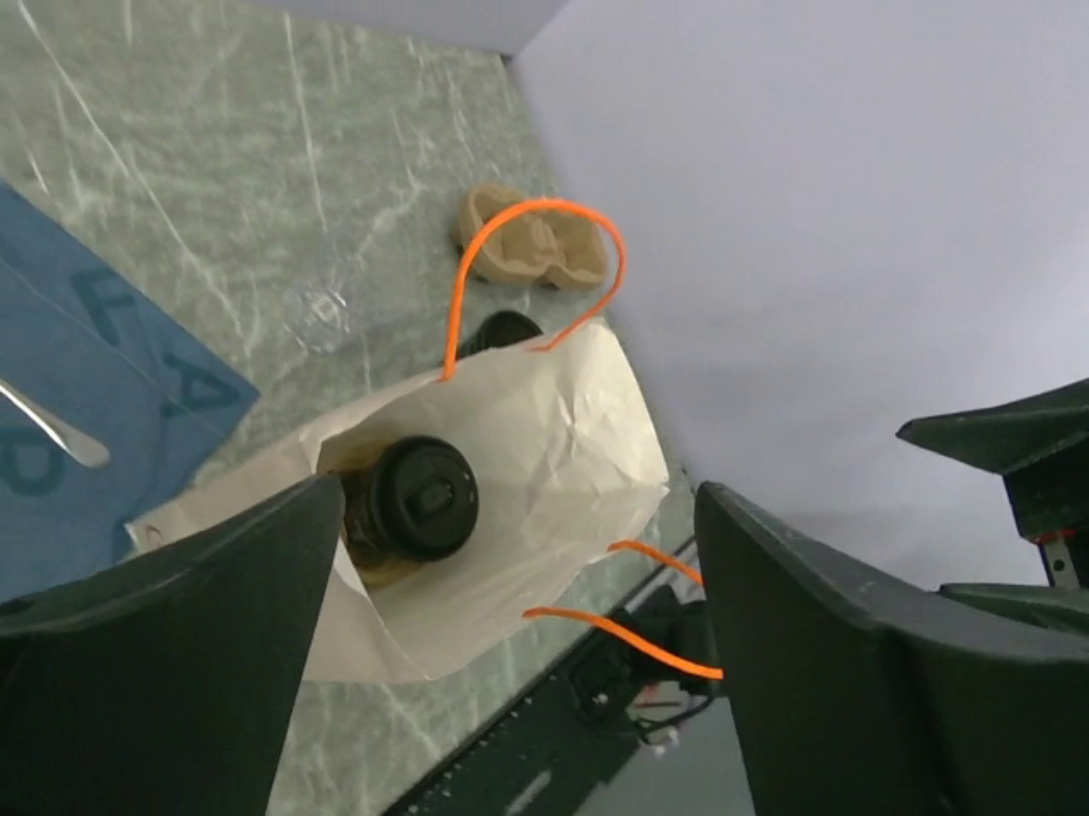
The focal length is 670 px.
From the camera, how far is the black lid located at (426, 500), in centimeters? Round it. 46 centimeters
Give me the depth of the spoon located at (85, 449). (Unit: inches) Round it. 17 inches
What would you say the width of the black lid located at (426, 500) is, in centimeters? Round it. 8 centimeters
